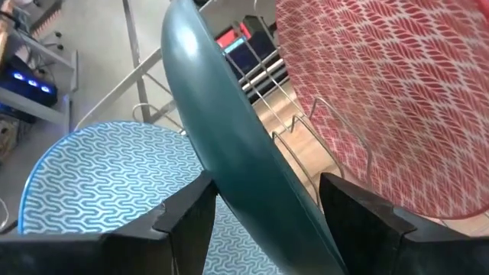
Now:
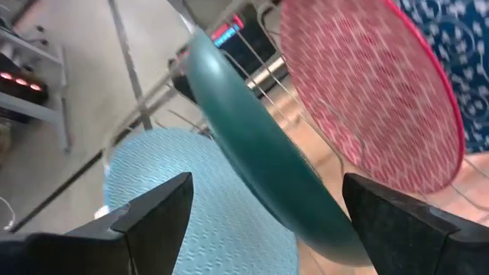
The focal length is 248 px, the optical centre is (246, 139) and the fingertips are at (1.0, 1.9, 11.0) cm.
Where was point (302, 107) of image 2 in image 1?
[300, 111]
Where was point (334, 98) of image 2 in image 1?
[337, 100]
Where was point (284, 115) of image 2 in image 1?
[280, 120]
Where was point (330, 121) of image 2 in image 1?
[332, 127]
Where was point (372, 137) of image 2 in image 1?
[381, 150]
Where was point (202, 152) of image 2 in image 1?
[181, 154]
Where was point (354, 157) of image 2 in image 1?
[358, 170]
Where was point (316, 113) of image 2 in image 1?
[316, 117]
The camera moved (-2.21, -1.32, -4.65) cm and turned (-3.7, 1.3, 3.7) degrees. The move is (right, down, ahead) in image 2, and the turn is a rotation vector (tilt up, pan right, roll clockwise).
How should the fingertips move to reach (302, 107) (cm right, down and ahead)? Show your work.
In image 1: (300, 111)
Lens distortion: small
Corrected for the turn = (300, 111) rotated by (3.7, -1.3, -3.7) degrees = (292, 92)
Disparity in y = 92 − 107 = -15 px
Pixels from centre = 92 − 139 = -47 px
Depth = (focal length × move down − pixels from centre × move ahead) ÷ disparity = (248 × (-1.32) − (-47) × (-4.65)) ÷ (-15) = (-327.36 − 218.55) ÷ (-15) = -545.91 ÷ (-15) = 36.4 cm
Right of the camera ≈ 8.1 cm
Down from the camera ≈ -4.8 cm
Offset = (right, down, depth) − fingertips = (8.1, -4.8, 36.4) − (1.0, 1.9, 11.0) = (7.1, -6.7, 25.4) cm
Would closing now pinch that exact spot? no
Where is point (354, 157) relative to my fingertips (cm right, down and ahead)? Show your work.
In image 1: (358, 170)
Lens distortion: small
Corrected for the turn = (358, 170) rotated by (3.7, -1.3, -3.7) degrees = (352, 147)
Disparity in y = 147 − 157 = -10 px
Pixels from centre = 147 − 139 = 8 px
Depth = (focal length × move down − pixels from centre × move ahead) ÷ disparity = (248 × (-1.32) − 8 × (-4.65)) ÷ (-10) = (-327.36 − (-37.2)) ÷ (-10) = -290.16 ÷ (-10) = 29.0 cm
Right of the camera = (x − centre x) × depth ÷ focal length = (354 − 246) × 29.0 ÷ 248 = 12.6 cm
Down from the camera = (y − centre y) × depth ÷ focal length = (157 − 139) × 29.0 ÷ 248 = 2.1 cm
Offset = (right, down, depth) − fingertips = (12.6, 2.1, 29.0) − (1.0, 1.9, 11.0) = (11.6, 0.2, 18.0) cm
Would closing now pinch that exact spot? no
